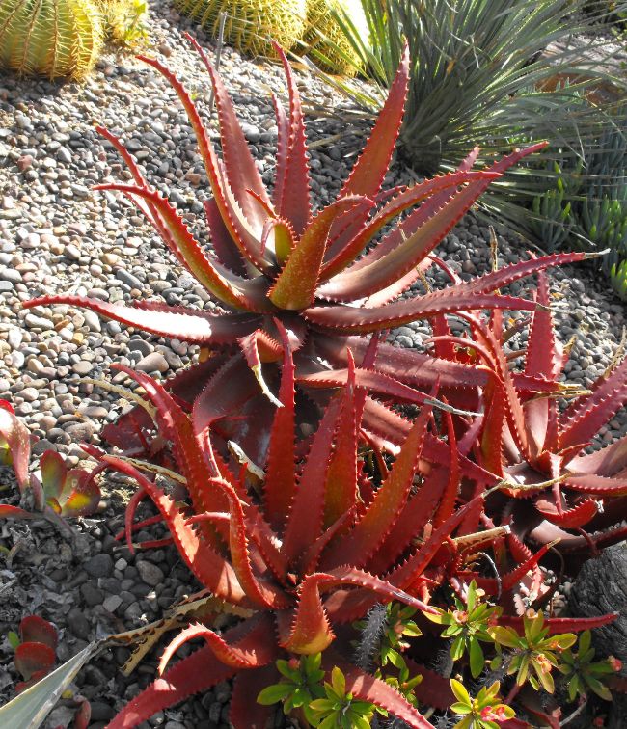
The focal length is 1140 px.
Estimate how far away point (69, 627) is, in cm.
122.2
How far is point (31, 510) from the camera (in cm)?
129.9
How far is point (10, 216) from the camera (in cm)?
175.8
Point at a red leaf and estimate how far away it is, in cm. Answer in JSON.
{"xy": [163, 319], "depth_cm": 127.2}
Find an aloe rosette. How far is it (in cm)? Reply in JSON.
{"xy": [307, 270], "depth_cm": 130.7}
